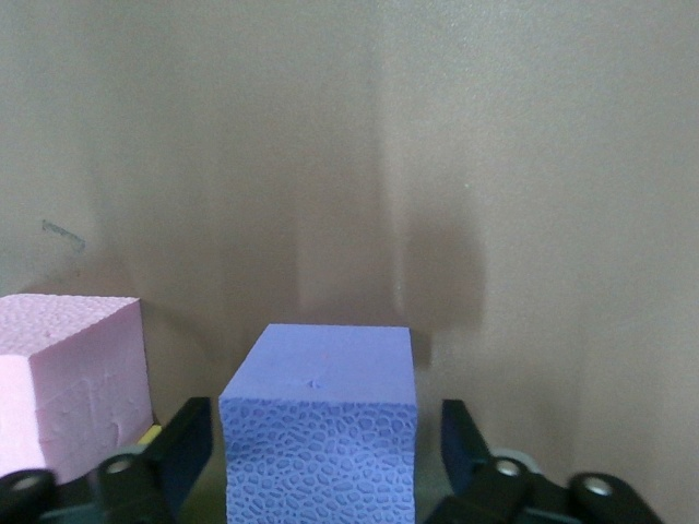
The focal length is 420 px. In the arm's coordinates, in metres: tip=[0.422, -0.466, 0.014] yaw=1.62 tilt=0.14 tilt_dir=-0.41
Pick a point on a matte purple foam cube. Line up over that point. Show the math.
Matte purple foam cube: pixel (319, 438)
Spot straight below the gripper: (326, 426)
Offset right in the picture: about 0.003 m
Offset up in the picture: about 0.021 m, after correcting for the viewing angle (in raw pixels, the point is below the landing spot)
Picture right, in the arm's axes = (cos(yaw), sin(yaw)) = (cos(1.62), sin(1.62)) = (-0.049, 0.999)
Picture up, in the arm's axes = (-sin(yaw), cos(yaw)) = (-0.999, -0.049)
Move = offset right * picture right + offset up * picture up = 0.003 * (-0.049, 0.999) + 0.021 * (-0.999, -0.049) = (-0.021, 0.002) m
Goal = tip + move = (0.422, -0.466) + (-0.021, 0.002) = (0.401, -0.464) m
Distance to move = sqrt((-0.021)^2 + 0.002^2) = 0.021 m
Lined up already (within 0.02 m)? 0.021 >= 0.02, so no
